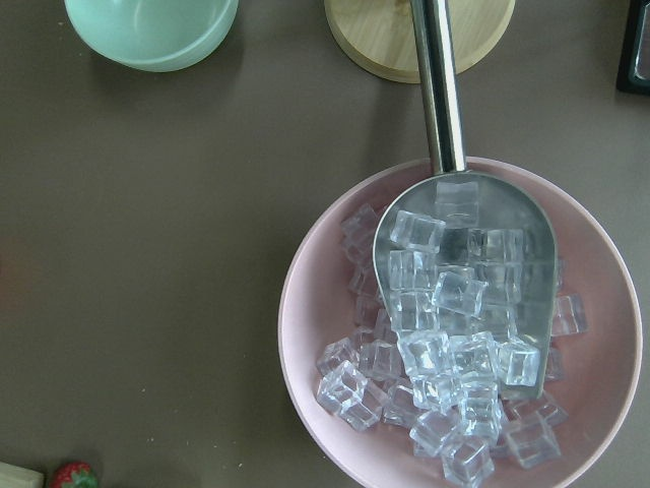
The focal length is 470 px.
Tell me by how much the spot at pixel <370, 280> is farther from the camera than the metal scoop @ <436, 82>. 9.0 centimeters.
Tell me by how much the pink bowl @ <306, 295> is farther from the camera than the spot at pixel <499, 178>. 5.2 centimeters.
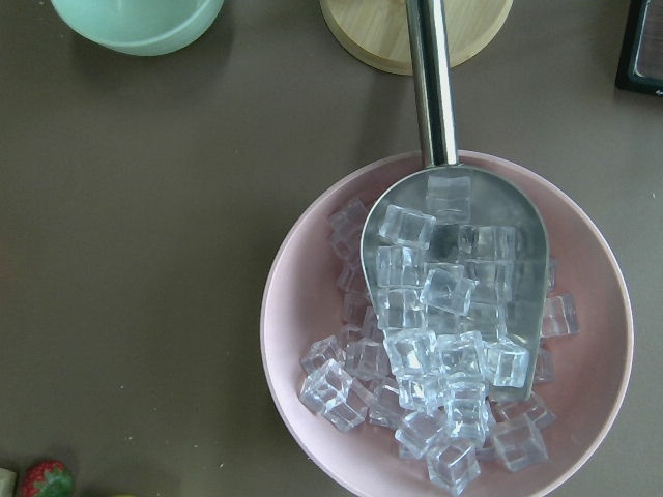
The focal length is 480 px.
Tell me by how much the spot at pixel <238, 335> is farther from the camera than the spot at pixel <390, 432>. 5.8 centimeters.
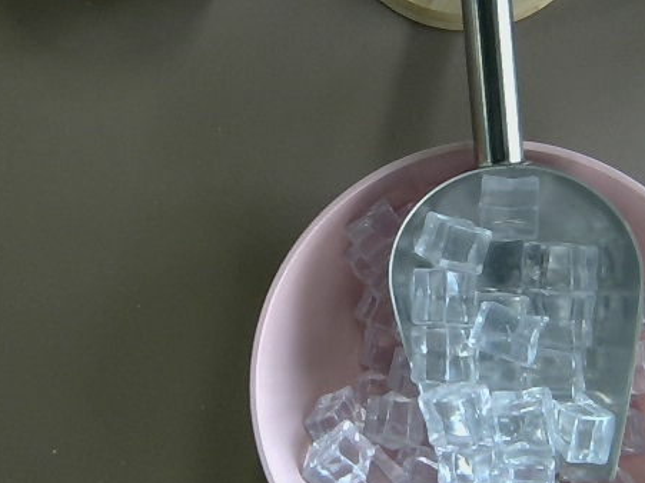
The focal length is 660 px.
Tell me by how much the spot at pixel <638, 46> is farther from the camera than the spot at pixel <634, 353>. 11.0 centimeters.
